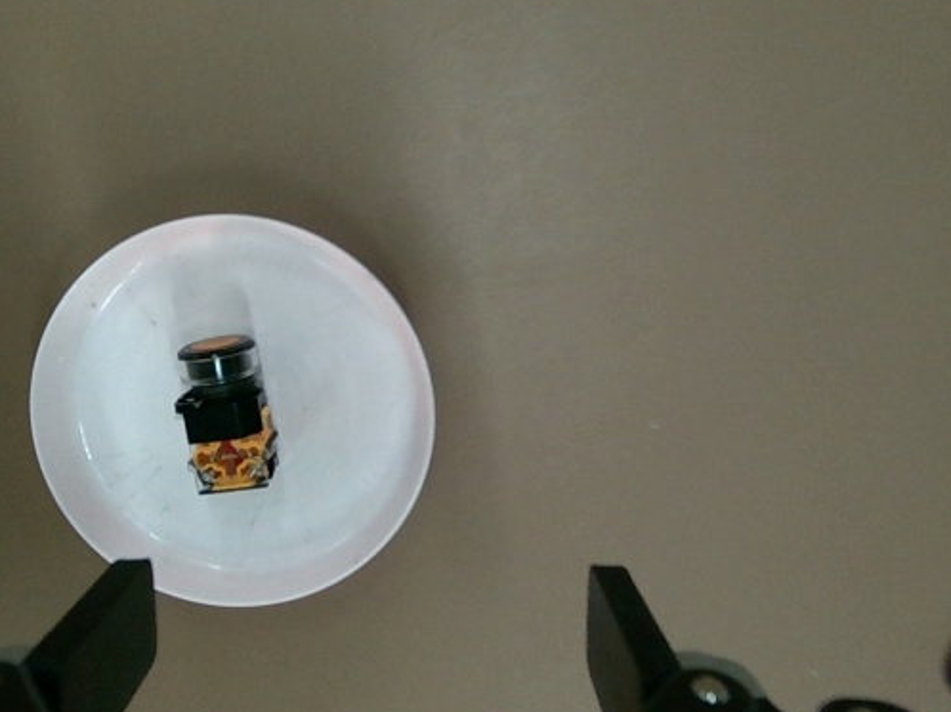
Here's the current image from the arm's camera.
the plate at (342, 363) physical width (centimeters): 19
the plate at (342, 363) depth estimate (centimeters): 35
